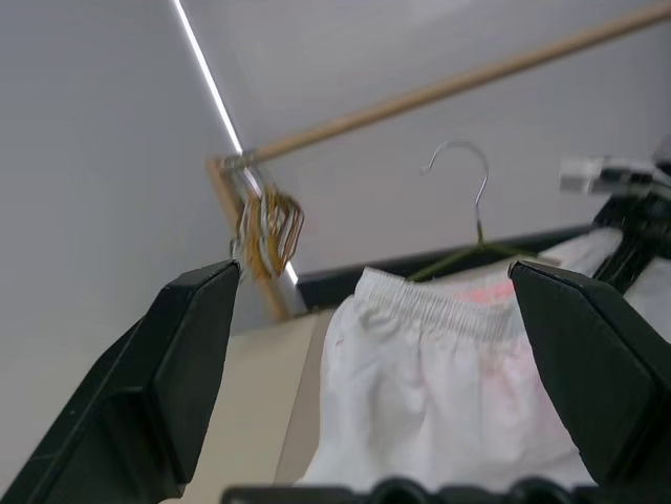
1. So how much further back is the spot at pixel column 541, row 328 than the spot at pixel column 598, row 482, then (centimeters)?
2.3
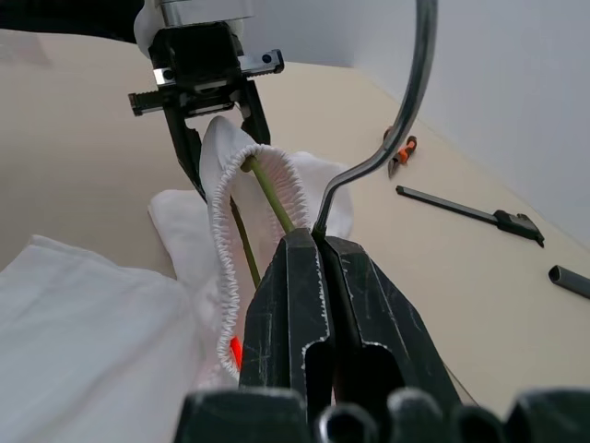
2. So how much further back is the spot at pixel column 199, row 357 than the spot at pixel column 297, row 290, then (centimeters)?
17.6
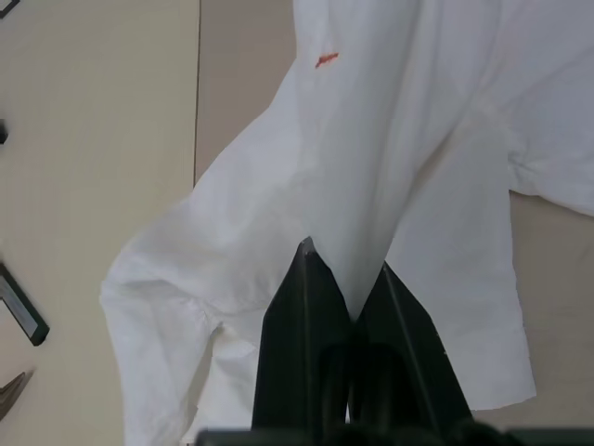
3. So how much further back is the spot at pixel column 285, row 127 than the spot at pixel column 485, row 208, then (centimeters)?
3.6
